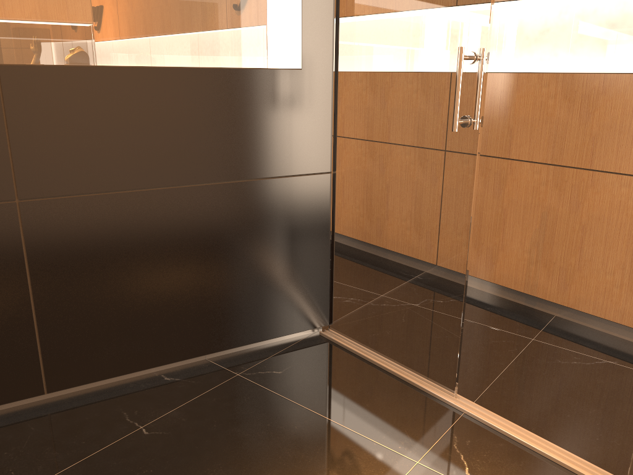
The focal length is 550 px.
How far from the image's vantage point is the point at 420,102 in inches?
92.8

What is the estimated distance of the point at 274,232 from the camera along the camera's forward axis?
2804 millimetres

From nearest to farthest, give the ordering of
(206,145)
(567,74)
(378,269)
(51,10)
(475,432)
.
1. (51,10)
2. (475,432)
3. (206,145)
4. (378,269)
5. (567,74)

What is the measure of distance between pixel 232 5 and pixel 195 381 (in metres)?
1.74

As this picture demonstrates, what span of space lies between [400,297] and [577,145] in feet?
4.58

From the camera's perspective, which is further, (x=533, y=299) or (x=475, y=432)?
(x=533, y=299)

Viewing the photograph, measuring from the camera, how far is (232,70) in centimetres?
248

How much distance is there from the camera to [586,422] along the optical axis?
2.37 meters

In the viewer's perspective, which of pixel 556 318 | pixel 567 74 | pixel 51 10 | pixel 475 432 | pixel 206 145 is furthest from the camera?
pixel 556 318

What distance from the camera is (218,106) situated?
8.17 ft

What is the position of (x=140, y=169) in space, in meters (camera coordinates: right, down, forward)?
(-0.77, -0.29, 2.39)

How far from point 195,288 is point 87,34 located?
1203 mm

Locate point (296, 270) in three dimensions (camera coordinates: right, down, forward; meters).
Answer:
(-0.11, 0.18, 2.93)

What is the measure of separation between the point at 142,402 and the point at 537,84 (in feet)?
8.97

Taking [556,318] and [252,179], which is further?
[556,318]

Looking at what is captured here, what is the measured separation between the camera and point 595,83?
9.66 ft

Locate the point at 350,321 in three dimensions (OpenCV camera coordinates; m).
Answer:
(0.18, 0.45, 2.97)

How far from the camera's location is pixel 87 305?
2.43 meters

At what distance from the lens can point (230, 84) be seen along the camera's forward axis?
2.49 metres

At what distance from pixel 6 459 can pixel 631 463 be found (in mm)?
2308

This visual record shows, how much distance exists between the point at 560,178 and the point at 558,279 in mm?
612

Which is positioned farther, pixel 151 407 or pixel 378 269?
pixel 378 269

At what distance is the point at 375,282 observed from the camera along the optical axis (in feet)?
9.08
